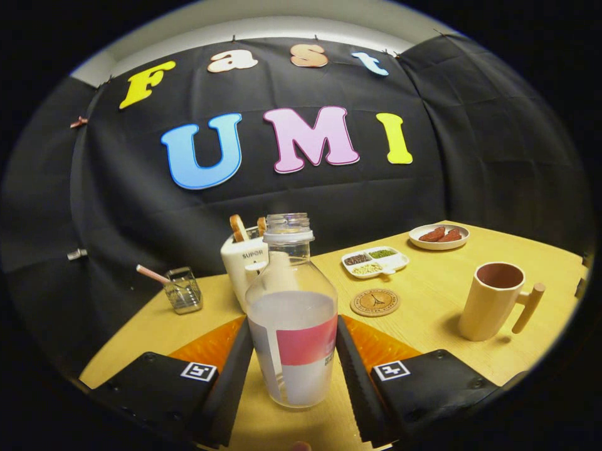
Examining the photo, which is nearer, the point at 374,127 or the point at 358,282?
the point at 358,282

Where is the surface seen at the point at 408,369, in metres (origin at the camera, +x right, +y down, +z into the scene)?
(0.047, 0.071, 0.058)

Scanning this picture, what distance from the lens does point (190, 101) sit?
0.562 metres

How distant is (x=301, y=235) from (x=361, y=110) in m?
0.898

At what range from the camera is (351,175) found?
0.747 metres

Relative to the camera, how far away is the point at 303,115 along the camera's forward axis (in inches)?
26.71

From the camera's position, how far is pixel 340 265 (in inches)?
19.69

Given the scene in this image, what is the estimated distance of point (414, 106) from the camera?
828 mm

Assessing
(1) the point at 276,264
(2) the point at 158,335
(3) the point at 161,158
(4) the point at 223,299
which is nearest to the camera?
(1) the point at 276,264

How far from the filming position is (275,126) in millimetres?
653

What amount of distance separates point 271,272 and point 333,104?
0.864 m

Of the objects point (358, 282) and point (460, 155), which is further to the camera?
point (460, 155)

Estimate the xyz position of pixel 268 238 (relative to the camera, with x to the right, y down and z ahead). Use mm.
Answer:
(-19, 8, 117)

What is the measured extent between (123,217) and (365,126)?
3.405ft

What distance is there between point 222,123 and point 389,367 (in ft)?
2.608

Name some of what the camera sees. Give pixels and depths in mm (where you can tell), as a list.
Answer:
- cup (492,300)
- round coaster (375,302): 307 mm
- bottle (293,325): 100 mm
- table (427,322): 227 mm

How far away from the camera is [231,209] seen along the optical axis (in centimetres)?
64.3

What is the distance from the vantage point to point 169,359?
62 mm
